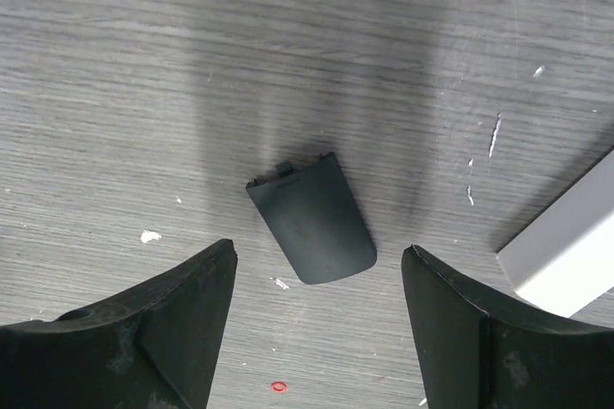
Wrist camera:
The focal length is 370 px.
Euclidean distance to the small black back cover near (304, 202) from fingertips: 2 centimeters.
